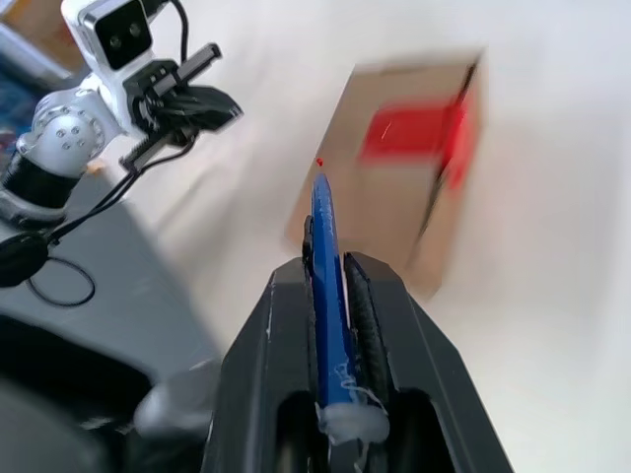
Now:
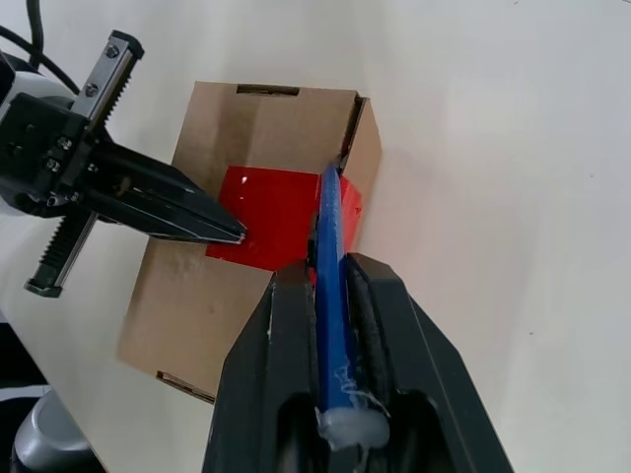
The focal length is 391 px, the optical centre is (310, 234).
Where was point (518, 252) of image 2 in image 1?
[593, 194]
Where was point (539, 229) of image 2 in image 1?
[611, 176]
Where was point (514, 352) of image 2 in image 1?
[599, 267]
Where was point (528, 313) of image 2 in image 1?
[609, 237]
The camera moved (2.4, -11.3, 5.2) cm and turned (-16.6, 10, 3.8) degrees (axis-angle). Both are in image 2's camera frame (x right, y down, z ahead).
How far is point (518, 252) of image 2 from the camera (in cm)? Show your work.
Same point in image 1: (593, 194)
Lens distortion: small
Without the rotation = (593, 194) rotated by (16.6, -10, -3.8) degrees = (510, 67)
Disparity in y = 67 − 252 = -185 px
Pixels from centre = 67 − 234 = -167 px
Depth = (focal length × move down − pixels from centre × move ahead) / disparity = (391 × (-11.3) − (-167) × 5.2) / (-185) = (-4418.3 − (-868.4)) / (-185) = -3549.9 / (-185) = 19.2 cm
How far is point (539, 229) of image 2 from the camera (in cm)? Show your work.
Same point in image 1: (611, 176)
Lens distortion: small
Without the rotation = (611, 176) rotated by (16.6, -10, -3.8) degrees = (527, 47)
Disparity in y = 47 − 229 = -182 px
Pixels from centre = 47 − 234 = -187 px
Depth = (focal length × move down − pixels from centre × move ahead) / disparity = (391 × (-11.3) − (-187) × 5.2) / (-182) = (-4418.3 − (-972.4)) / (-182) = -3445.9 / (-182) = 18.9 cm
